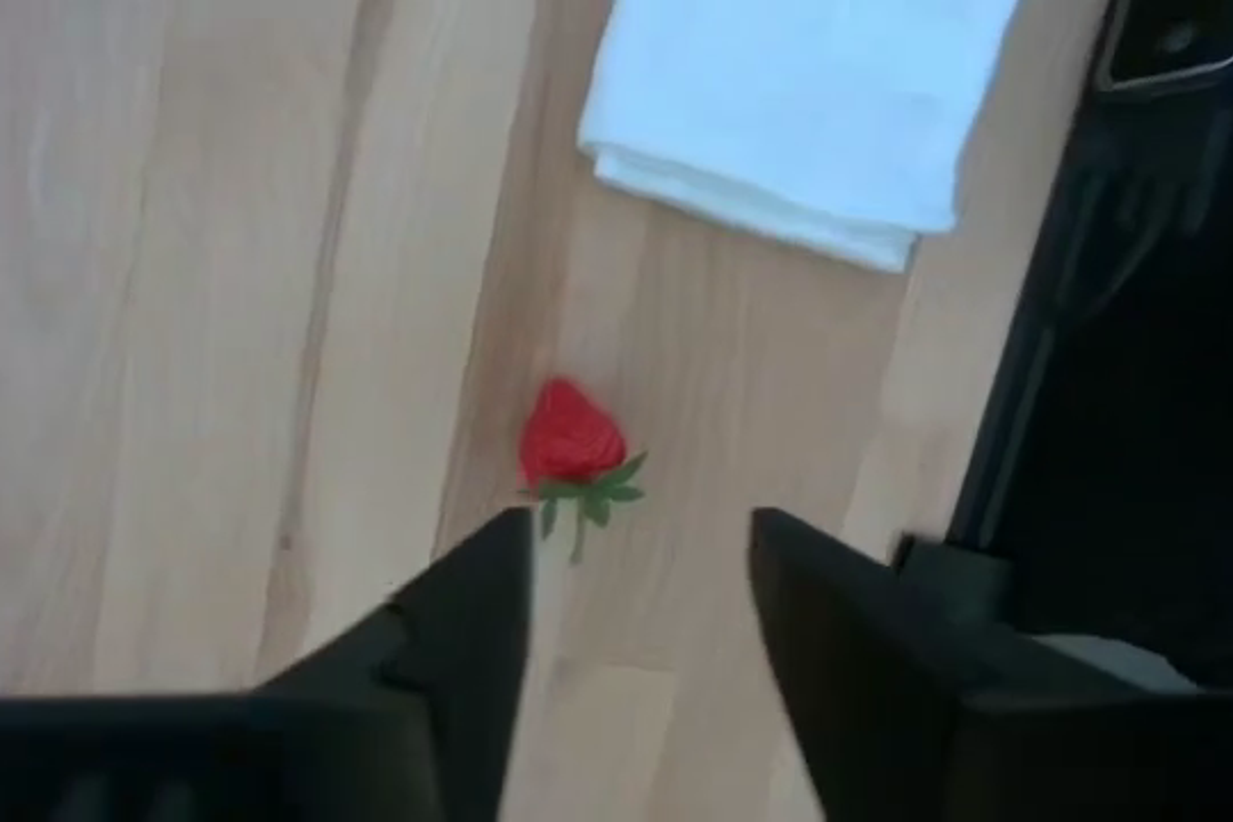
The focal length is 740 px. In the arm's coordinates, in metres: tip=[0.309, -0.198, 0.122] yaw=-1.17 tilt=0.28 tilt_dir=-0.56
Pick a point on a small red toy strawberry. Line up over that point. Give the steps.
Small red toy strawberry: pixel (578, 469)
Spot straight below the gripper: (527, 415)
Gap right in the image ≈ 0.013 m
Gap up in the image ≈ -0.014 m
Image right, in the arm's axes = (cos(yaw), sin(yaw)) = (cos(-1.17), sin(-1.17)) = (0.390, -0.921)
Image up, in the arm's axes = (-sin(yaw), cos(yaw)) = (0.921, 0.390)
Move = gap right × image right + gap up × image up = 0.013 × (0.390, -0.921) + (-0.014) × (0.921, 0.390) = (-0.008, -0.017) m
Goal = tip + move = (0.309, -0.198) + (-0.008, -0.017) = (0.301, -0.215) m
Length of the move = √((-0.008)² + (-0.017)²) = 0.019 m
Lined up before the move (within 0.02 m)? 0.019 < 0.02, so yes
